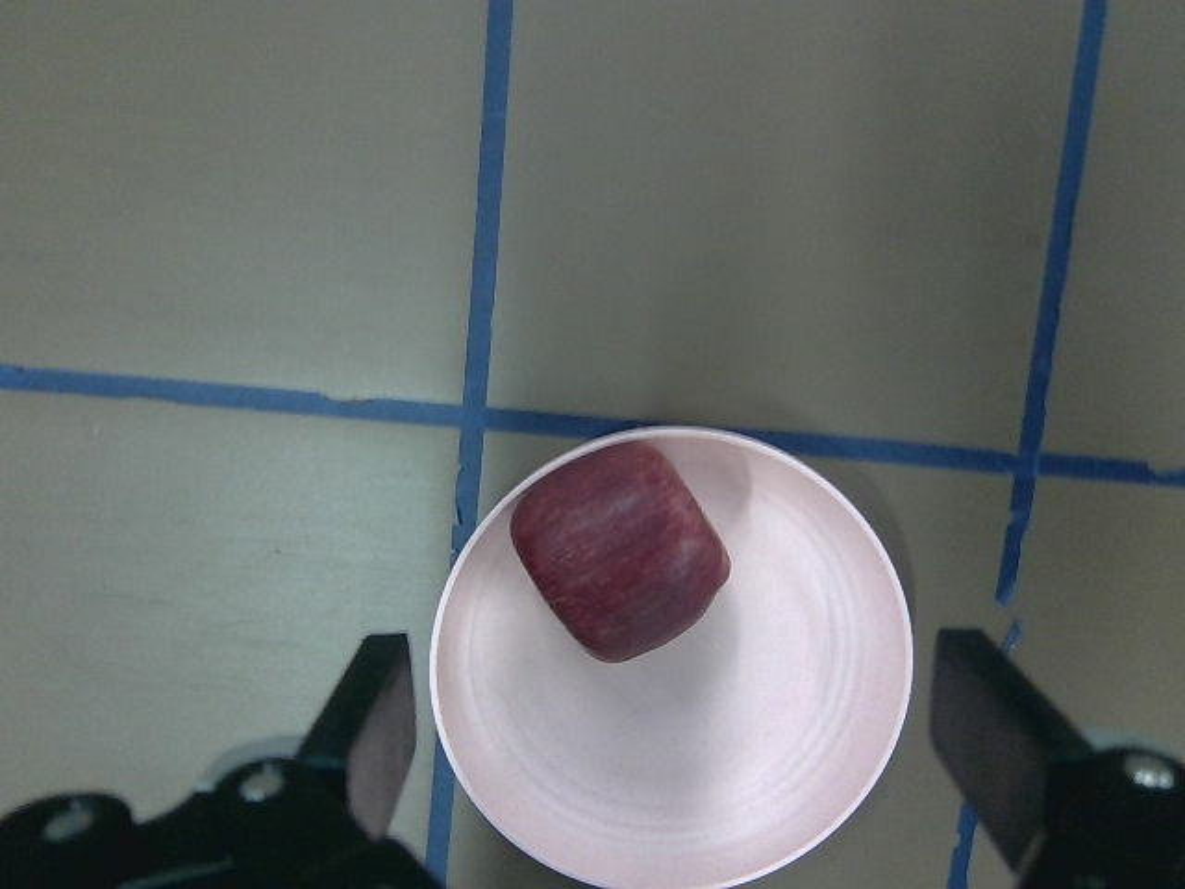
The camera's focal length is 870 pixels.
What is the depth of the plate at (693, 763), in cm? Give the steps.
Real size ≈ 19.8 cm
Edge pixels: (430, 658), (911, 658)
Apparent size = 911 - 430 = 481 px
Distance = focal length · real size / apparent size = 870 · 19.8 / 481 = 35.8 cm
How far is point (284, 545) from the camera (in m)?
0.369
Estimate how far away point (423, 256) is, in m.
0.355
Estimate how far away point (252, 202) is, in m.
0.350
